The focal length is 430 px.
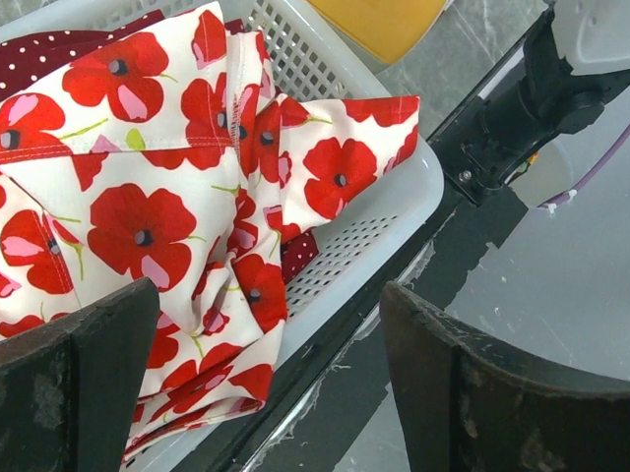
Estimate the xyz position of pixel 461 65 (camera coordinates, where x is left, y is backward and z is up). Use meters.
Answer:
(-0.167, -0.501, 0.197)

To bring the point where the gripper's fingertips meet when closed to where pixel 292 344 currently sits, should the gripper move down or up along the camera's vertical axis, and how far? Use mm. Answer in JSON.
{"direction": "down", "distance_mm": 47}

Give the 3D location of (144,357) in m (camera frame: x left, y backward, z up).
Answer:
(0.055, -0.132, -0.039)

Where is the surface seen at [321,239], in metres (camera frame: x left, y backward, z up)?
(-0.005, -0.370, -0.003)

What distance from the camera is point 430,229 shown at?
1.393 ft

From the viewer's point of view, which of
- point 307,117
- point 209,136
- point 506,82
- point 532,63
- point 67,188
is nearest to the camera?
point 67,188

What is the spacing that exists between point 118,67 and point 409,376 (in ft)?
0.722

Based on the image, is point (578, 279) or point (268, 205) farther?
point (578, 279)

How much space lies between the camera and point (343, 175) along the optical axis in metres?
0.316

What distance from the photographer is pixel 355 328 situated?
0.377 metres

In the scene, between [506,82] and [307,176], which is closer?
[307,176]

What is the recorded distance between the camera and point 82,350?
0.090m

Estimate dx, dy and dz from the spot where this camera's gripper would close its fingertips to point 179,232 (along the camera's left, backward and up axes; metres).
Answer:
(0.061, -0.090, 0.020)

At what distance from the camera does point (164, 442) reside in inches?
8.72

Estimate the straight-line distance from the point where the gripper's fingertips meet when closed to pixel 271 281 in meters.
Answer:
0.127

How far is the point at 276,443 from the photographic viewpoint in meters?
0.329

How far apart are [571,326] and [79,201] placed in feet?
1.520

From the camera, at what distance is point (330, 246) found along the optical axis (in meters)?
0.352

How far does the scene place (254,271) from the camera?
0.276m

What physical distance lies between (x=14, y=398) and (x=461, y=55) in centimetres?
54.4

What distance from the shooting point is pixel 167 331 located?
266 millimetres

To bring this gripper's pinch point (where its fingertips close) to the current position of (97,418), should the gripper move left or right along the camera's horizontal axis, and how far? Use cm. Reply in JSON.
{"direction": "left", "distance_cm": 3.6}

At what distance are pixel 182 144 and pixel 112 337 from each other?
16.8cm

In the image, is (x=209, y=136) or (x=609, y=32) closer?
(x=209, y=136)

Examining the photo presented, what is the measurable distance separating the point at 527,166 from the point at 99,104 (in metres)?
0.432

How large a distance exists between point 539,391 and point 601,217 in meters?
0.531

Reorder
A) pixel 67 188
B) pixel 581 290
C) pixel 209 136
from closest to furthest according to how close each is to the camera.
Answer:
pixel 67 188, pixel 209 136, pixel 581 290
